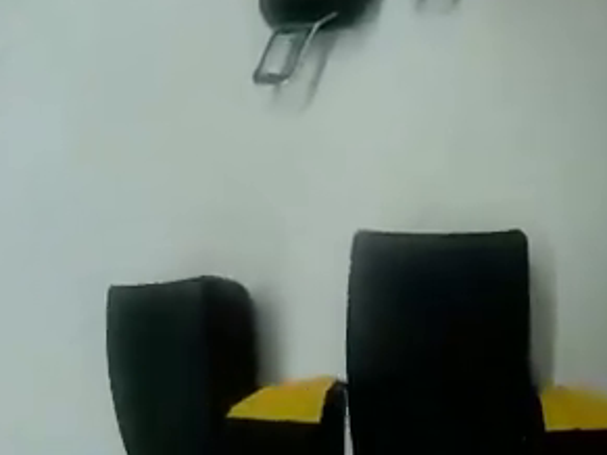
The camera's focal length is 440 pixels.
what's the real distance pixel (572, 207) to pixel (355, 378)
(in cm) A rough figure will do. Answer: About 9 cm, straight-line.
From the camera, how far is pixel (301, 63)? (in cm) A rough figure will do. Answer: The depth is 19 cm.
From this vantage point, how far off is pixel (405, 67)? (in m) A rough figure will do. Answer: The depth is 0.17 m.
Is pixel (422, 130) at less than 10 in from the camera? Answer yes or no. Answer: yes
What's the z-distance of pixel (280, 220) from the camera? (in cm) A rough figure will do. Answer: 17 cm or so.
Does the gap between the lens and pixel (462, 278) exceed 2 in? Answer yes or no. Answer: yes
